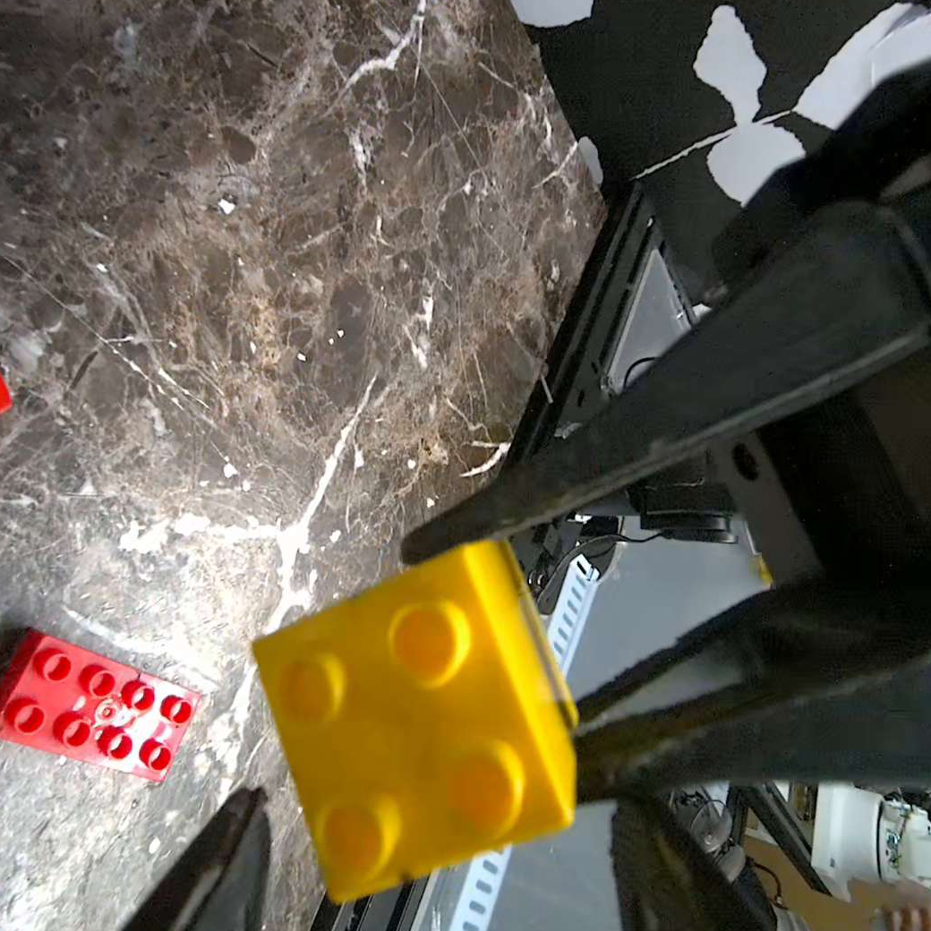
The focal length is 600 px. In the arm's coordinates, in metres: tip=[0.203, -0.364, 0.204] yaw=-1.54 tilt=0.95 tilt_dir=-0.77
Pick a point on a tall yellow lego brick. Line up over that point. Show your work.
Tall yellow lego brick: pixel (425, 718)
Spot straight below the gripper: (94, 672)
Gap right in the picture ≈ -0.021 m (measured parallel to the ground, though from here the point appears right of the landing spot)
Gap up in the picture ≈ 0.020 m (measured parallel to the ground, though from here the point appears below the landing spot)
Picture right, in the arm's axes = (cos(yaw), sin(yaw)) = (cos(-1.54), sin(-1.54)) = (0.031, -1.000)
Picture up, in the arm's axes = (-sin(yaw), cos(yaw)) = (1.000, 0.031)
Move = gap right · picture right + gap up · picture up = -0.021 · (0.031, -1.000) + 0.020 · (1.000, 0.031) = (0.019, 0.022) m
Target = tip + move = (0.203, -0.364) + (0.019, 0.022) = (0.222, -0.342) m
Distance to move = √(0.019² + 0.022²) = 0.029 m
Lined up before the move (within 0.02 m)? 0.029 ≥ 0.02, so no
